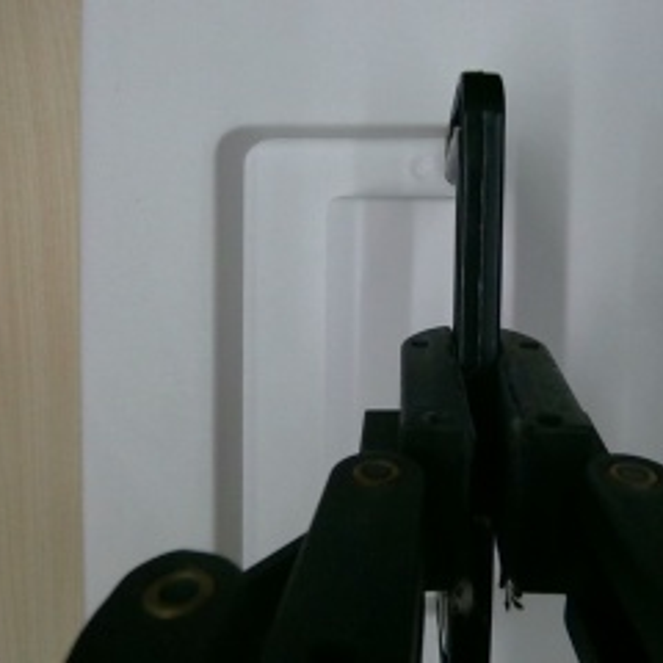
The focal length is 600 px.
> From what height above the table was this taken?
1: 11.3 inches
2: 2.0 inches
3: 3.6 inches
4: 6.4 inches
1
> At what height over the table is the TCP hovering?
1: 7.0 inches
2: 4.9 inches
1
